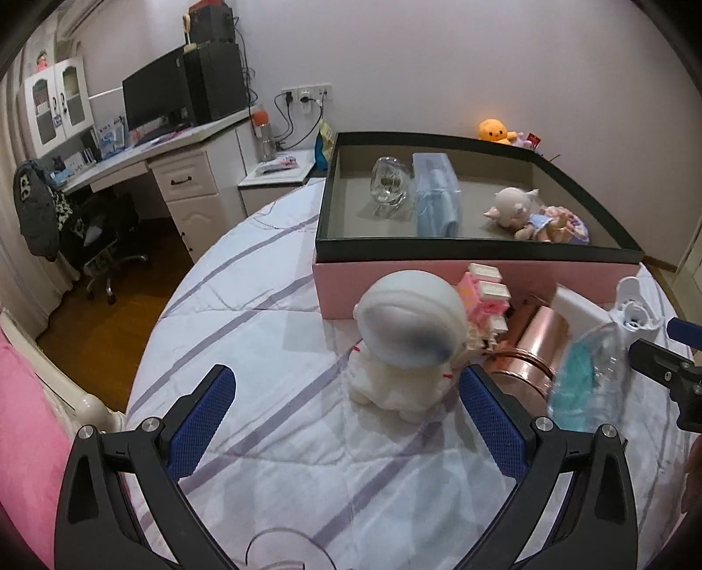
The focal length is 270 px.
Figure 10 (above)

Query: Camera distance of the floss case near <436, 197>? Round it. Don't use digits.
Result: seventeen centimetres
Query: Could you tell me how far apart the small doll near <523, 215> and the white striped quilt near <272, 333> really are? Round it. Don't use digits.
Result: twenty-three centimetres
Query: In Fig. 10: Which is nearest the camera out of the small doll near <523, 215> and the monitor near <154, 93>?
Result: the small doll
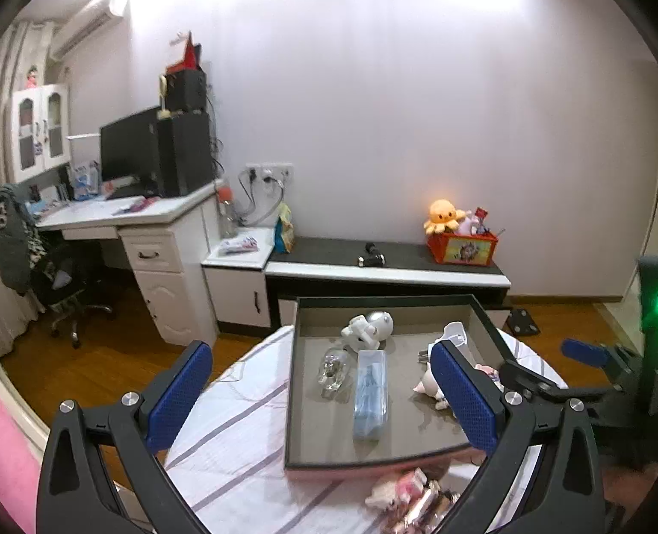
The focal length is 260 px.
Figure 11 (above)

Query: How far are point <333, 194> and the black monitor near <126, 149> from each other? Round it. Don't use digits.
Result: one hundred twenty-one centimetres
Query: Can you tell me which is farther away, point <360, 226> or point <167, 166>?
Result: point <360, 226>
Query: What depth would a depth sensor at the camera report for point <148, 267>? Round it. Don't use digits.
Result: ninety-four centimetres
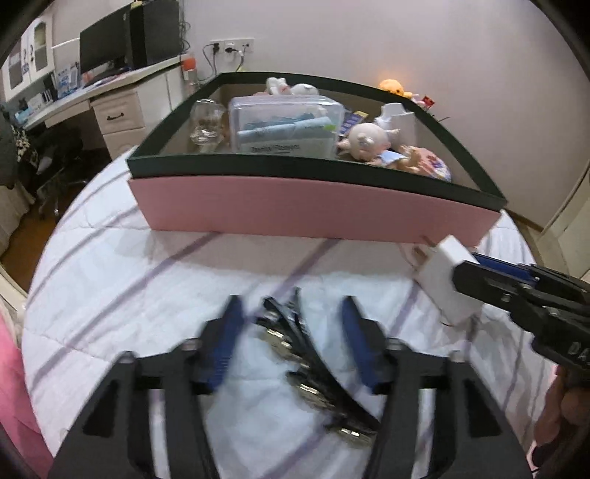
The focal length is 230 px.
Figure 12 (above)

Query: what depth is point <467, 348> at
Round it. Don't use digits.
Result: eleven centimetres
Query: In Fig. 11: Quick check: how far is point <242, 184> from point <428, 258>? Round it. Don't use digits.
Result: one hundred three centimetres
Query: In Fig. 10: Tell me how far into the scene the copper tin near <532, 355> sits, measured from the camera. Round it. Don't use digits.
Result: ten centimetres
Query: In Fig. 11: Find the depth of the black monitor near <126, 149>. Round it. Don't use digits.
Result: one hundred three centimetres
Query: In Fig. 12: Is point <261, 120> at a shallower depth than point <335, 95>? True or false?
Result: true
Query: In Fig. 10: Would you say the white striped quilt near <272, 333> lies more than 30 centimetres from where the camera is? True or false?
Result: false
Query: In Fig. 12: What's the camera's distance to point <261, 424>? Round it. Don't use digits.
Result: eight centimetres
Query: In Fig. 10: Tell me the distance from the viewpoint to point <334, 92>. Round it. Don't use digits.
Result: one hundred four centimetres
